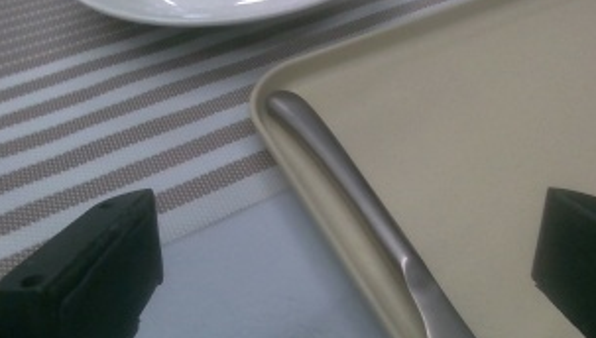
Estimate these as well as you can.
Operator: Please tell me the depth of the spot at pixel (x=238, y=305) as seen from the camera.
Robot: 15.4cm.
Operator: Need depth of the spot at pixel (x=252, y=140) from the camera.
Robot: 20.4cm.
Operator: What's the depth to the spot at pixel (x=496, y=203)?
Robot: 17.6cm.
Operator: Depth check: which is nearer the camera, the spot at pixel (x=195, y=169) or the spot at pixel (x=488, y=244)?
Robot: The spot at pixel (x=488, y=244).
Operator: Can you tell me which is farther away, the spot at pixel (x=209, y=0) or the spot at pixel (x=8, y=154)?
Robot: The spot at pixel (x=209, y=0).
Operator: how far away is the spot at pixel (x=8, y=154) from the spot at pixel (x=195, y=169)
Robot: 9.2cm.
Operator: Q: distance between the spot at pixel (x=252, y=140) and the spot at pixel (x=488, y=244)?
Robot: 11.2cm.
